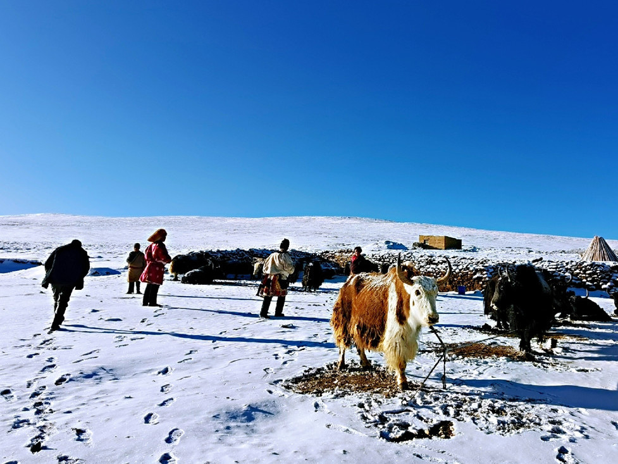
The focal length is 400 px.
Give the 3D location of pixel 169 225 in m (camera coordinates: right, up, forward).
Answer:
(-22.90, 1.01, 65.40)

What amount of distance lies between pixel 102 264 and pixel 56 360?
2184 centimetres

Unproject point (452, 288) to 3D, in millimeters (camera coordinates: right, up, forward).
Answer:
(7193, -2869, 20563)

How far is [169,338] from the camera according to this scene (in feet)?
26.1

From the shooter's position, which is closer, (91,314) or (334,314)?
(334,314)

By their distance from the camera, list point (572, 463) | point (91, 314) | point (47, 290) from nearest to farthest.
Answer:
point (572, 463) → point (91, 314) → point (47, 290)

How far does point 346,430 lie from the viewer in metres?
3.90

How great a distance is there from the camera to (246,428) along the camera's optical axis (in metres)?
3.98

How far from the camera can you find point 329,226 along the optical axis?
2707 inches

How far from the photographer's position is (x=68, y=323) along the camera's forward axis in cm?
915

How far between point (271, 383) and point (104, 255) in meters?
31.2

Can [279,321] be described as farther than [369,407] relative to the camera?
Yes

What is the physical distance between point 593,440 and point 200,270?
19.0 meters

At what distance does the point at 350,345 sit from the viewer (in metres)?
6.28

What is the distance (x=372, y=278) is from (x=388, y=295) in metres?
0.72

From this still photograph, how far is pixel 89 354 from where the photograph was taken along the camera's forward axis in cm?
654

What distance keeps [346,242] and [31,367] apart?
40.0 metres

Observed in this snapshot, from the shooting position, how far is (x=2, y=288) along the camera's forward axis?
50.4 feet

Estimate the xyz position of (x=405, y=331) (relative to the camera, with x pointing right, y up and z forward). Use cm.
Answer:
(122, -127, 520)

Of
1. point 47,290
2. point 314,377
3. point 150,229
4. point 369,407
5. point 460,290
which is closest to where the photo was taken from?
point 369,407

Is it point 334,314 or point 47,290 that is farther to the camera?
point 47,290

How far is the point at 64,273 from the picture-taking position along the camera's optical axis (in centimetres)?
880

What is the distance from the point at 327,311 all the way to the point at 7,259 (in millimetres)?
22887
